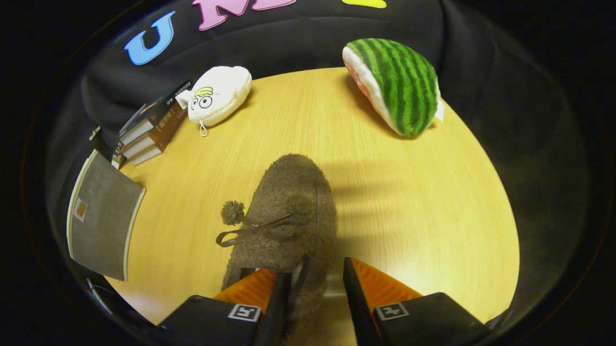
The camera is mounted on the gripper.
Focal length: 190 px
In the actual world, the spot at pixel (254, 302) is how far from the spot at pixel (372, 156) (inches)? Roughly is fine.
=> It's about 9 inches.
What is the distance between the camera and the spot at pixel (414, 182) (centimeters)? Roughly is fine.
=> About 19 centimeters.
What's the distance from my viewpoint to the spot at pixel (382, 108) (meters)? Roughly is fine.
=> Somewhere near 0.23 meters.
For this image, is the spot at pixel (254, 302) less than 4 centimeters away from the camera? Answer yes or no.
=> No
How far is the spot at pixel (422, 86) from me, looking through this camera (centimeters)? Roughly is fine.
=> Somewhere near 20 centimeters.
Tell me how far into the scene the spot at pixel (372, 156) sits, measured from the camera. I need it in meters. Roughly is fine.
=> Maybe 0.23 meters.
